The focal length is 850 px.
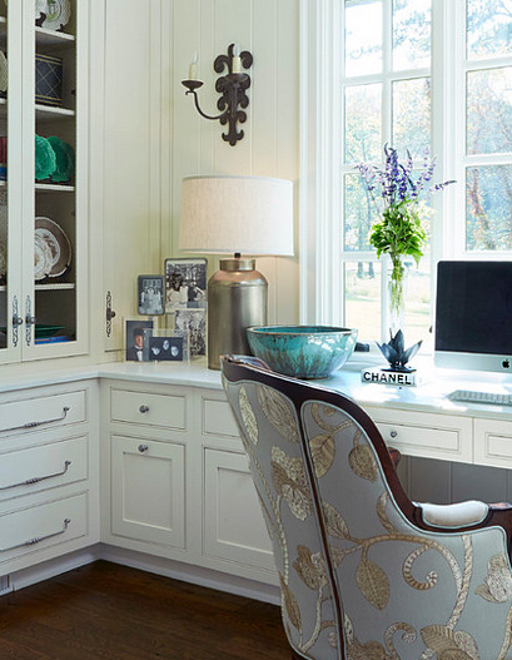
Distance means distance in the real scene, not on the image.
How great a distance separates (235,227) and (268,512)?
4.43ft

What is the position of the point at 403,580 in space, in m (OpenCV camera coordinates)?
(0.34, 0.58, 1.99)

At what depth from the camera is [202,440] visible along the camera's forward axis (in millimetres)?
3236

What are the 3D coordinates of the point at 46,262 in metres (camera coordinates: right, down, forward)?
(-0.84, -0.27, 3.44)

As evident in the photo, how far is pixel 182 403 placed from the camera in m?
3.28

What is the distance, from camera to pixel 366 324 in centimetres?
351

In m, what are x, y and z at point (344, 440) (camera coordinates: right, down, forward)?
(0.20, 0.24, 1.90)

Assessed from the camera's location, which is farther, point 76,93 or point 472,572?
point 76,93

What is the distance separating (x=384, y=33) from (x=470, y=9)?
0.36m

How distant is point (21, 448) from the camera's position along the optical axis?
10.6ft

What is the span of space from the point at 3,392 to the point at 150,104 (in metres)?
1.51

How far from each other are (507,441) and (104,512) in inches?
69.1

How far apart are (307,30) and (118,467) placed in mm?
1965

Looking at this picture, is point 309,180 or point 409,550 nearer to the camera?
point 409,550

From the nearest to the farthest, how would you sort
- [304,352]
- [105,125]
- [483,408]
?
[483,408] → [304,352] → [105,125]

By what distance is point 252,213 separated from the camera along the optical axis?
3280mm

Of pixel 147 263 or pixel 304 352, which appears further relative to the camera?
pixel 147 263

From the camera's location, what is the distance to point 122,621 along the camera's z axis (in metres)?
3.00

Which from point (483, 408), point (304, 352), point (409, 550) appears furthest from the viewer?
point (304, 352)

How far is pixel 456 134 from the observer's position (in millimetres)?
3223

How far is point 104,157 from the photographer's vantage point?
3625 mm

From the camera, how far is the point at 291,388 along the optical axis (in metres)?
1.94

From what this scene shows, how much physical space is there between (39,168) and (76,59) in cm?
49
